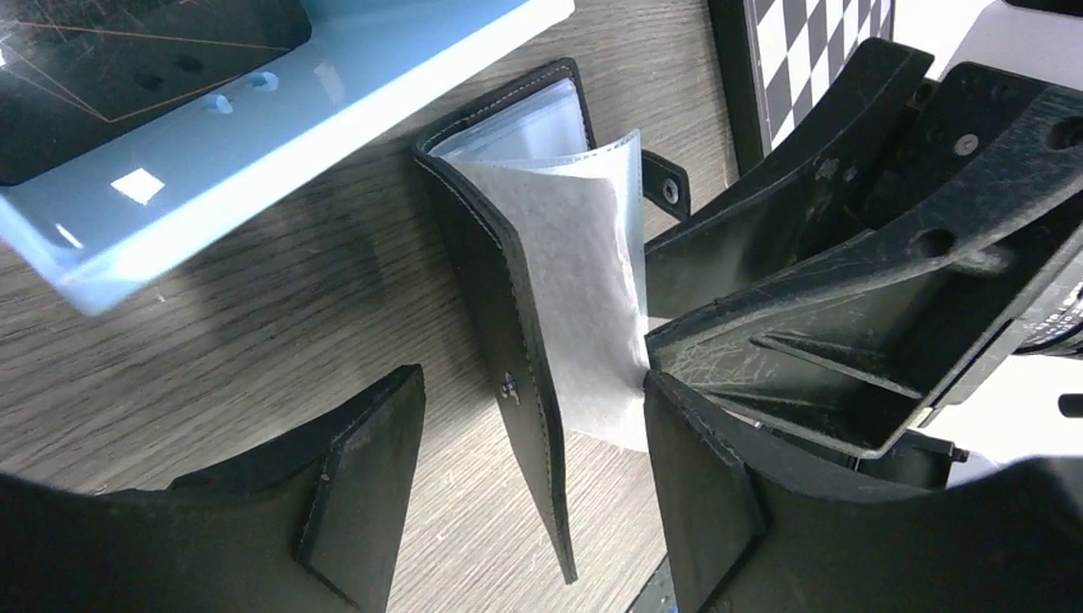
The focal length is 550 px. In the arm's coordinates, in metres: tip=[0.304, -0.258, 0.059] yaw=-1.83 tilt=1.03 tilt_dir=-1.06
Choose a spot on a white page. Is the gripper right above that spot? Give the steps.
White page: pixel (594, 294)
Spot straight below the gripper: (424, 343)
Offset right in the image ~ 0.004 m
Offset up in the image ~ 0.024 m
Image right, in the arm's axes = (cos(yaw), sin(yaw)) = (cos(-1.83), sin(-1.83)) = (-0.256, -0.967)
Image up, in the arm's axes = (-sin(yaw), cos(yaw)) = (0.967, -0.256)
Move = offset right * image right + offset up * image up = 0.004 * (-0.256, -0.967) + 0.024 * (0.967, -0.256) = (0.022, -0.010) m
Target = tip + move = (0.304, -0.258) + (0.022, -0.010) = (0.326, -0.268) m
Distance to move = sqrt(0.022**2 + (-0.010)**2) = 0.024 m
Lined up (within 0.02 m)? 0.024 >= 0.02, so no
